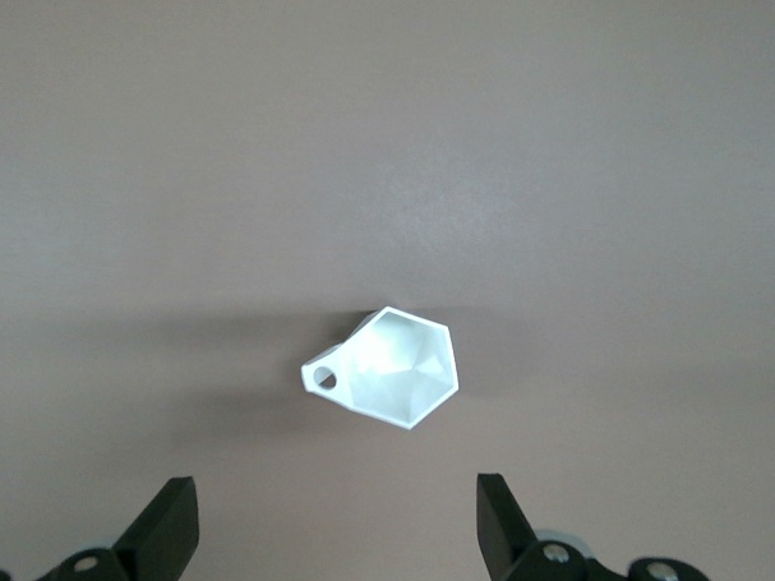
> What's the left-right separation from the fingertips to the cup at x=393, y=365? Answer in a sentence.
Seen from the wrist camera, the cup at x=393, y=365 is offset from the fingertips by 3.3 centimeters right.
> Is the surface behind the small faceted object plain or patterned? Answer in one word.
Plain
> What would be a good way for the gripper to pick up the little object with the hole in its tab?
Close the two fingers gently around its outer sides, keeping them clear of the open hollow.
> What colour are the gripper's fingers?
Black or very dark grey
